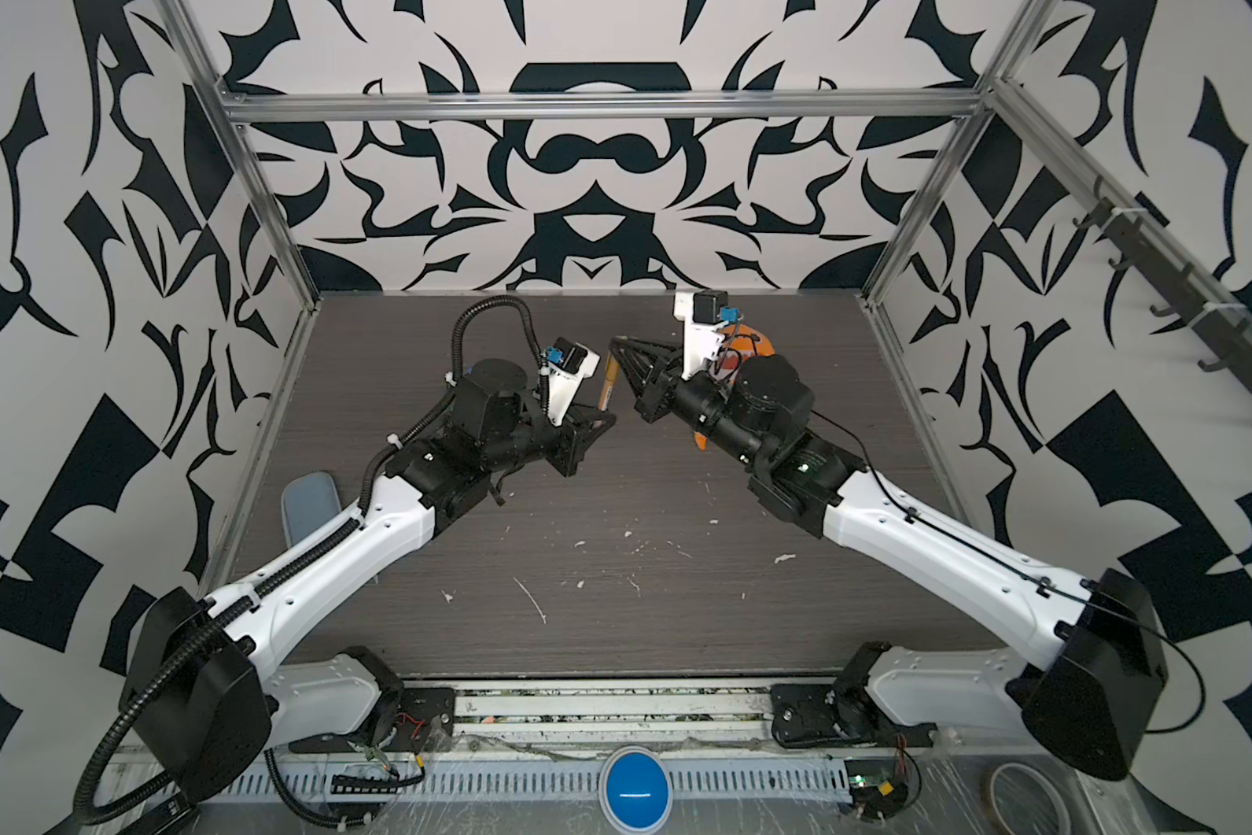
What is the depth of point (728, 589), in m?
0.861
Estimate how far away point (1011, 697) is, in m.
0.475
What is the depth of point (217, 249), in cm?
98.7
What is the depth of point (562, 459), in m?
0.669
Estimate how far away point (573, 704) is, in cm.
76.9
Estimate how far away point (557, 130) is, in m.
1.027
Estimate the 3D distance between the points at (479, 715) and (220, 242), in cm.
82.7
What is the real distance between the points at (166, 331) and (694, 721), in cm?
89.3
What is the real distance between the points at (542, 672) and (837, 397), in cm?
72.7
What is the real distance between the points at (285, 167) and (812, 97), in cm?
91.3
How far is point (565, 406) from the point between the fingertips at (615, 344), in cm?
10.2
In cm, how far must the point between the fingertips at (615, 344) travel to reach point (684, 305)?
11.5
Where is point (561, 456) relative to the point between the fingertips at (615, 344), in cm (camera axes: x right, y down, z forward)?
-6.4, 12.7, -3.3
